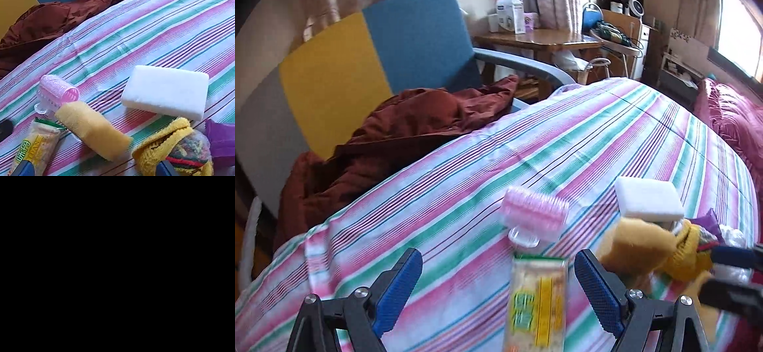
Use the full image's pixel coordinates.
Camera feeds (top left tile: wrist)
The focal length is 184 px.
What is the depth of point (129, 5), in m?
0.342
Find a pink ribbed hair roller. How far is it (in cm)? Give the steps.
Pixel: (57, 94)
Edges: (46, 115), (64, 80)
Size in the image = √((64 - 46)² + (115 - 80)²) = 39 px
True size ≈ 5.7 cm
Distance = focal length · true size / size in the image = 184 · 5.7 / 39 = 26.9 cm
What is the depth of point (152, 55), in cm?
25.2
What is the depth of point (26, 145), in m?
0.244
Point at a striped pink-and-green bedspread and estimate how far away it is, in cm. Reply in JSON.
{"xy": [232, 22], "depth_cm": 21.3}
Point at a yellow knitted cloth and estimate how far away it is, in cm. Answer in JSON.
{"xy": [172, 150], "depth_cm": 13.8}
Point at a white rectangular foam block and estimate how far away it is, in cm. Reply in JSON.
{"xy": [165, 91], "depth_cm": 19.4}
